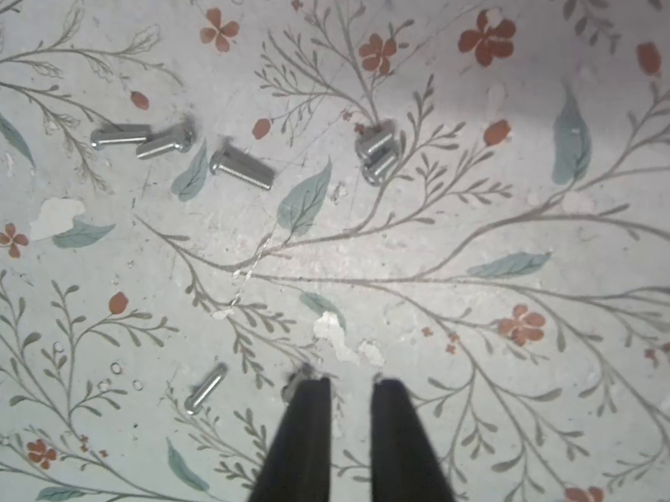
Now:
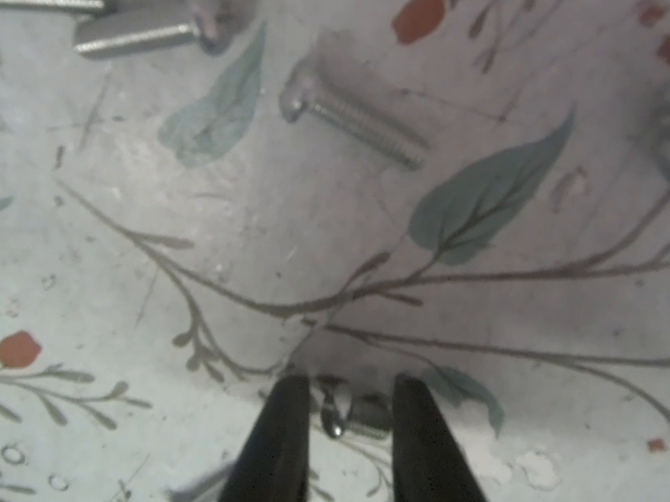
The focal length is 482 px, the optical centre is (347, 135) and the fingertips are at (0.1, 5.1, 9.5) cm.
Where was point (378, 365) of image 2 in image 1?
[279, 294]
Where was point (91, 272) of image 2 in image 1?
[148, 257]
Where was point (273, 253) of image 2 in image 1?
[222, 239]
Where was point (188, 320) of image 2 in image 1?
[191, 278]
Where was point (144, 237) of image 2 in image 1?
[169, 236]
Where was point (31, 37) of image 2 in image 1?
[122, 154]
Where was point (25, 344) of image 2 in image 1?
[121, 299]
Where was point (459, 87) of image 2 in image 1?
[282, 154]
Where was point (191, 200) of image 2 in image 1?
[186, 217]
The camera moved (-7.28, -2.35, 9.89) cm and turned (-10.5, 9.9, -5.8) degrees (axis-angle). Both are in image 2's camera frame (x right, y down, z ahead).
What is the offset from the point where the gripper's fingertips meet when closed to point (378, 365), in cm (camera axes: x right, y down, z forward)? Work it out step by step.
Match in image 1: (279, 294)
Lens distortion: small
Without the rotation = (279, 294) rotated by (10.5, -9.9, 5.8) degrees = (184, 193)
Parallax in x = 184 − 378 = -194 px
Pixels from centre = 184 − 347 = -163 px
Depth = (focal length × move right − pixels from centre × move ahead) / parallax = (482 × (-7.28) − (-163) × 9.89) / (-194) = (-3508.96 − (-1612.07)) / (-194) = -1896.89 / (-194) = 9.8 cm
Right of the camera ≈ 0.6 cm
Down from the camera ≈ 4.4 cm
From the fingertips = (right, down, depth) − fingertips = (0.6, 4.4, 9.8) − (0.1, 5.1, 9.5) = (0.5, -0.7, 0.3) cm
Between the fingers? maybe
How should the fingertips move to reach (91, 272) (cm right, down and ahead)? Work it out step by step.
Match in image 1: (148, 257)
Lens distortion: small
Without the rotation = (148, 257) rotated by (10.5, -9.9, 5.8) degrees = (41, 147)
Parallax in y = 147 − 272 = -125 px
Pixels from centre = 147 − 135 = 12 px
Depth = (focal length × move down − pixels from centre × move ahead) / parallax = (482 × (-2.35) − 12 × 9.89) / (-125) = (-1132.7 − 118.68) / (-125) = -1251.38 / (-125) = 10.0 cm
Right of the camera = (x − centre x) × depth / focal length = (91 − 347) × 10.0 / 482 = -5.3 cm
Down from the camera = (y − centre y) × depth / focal length = (272 − 135) × 10.0 / 482 = 2.8 cm
From the fingertips = (right, down, depth) − fingertips = (-5.3, 2.8, 10.0) − (0.1, 5.1, 9.5) = (-5.4, -2.3, 0.5) cm
Between the fingers? no
